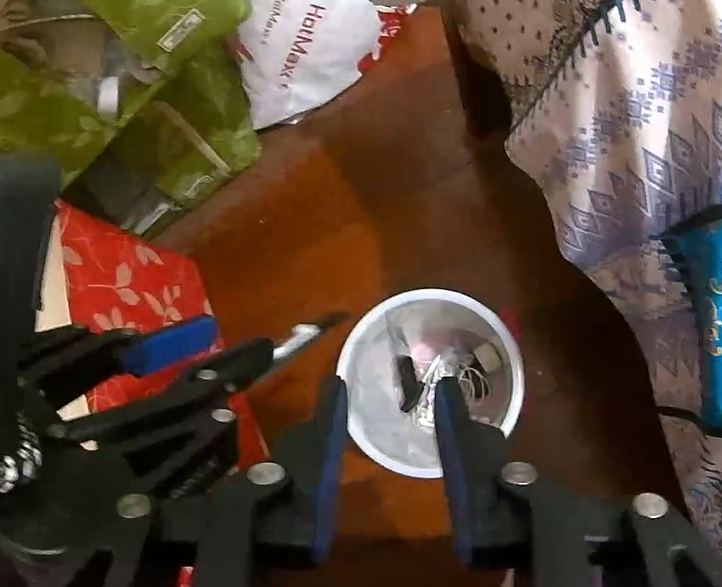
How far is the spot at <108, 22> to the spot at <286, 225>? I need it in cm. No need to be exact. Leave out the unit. 46
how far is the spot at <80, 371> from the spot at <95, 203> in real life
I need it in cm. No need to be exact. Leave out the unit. 72
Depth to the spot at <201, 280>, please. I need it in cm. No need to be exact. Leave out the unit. 76
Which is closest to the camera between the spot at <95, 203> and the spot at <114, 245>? spot at <114, 245>
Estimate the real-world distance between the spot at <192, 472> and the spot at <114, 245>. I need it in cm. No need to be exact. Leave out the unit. 56
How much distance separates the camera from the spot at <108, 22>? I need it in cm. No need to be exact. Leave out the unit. 35
